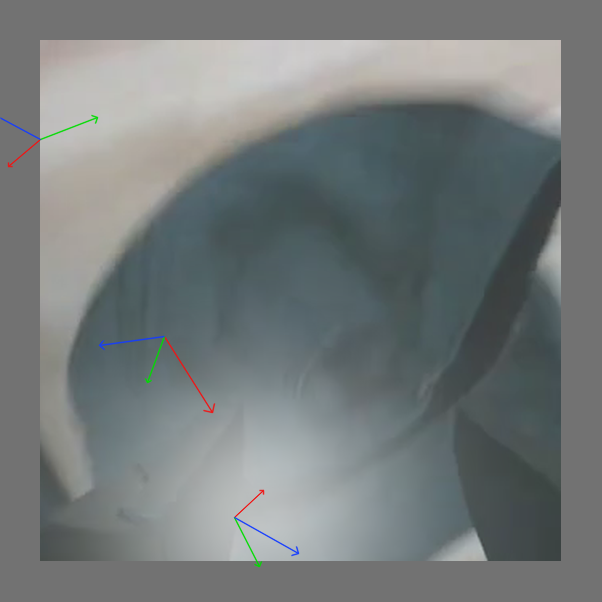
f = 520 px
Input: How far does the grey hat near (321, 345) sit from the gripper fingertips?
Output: 11.4cm
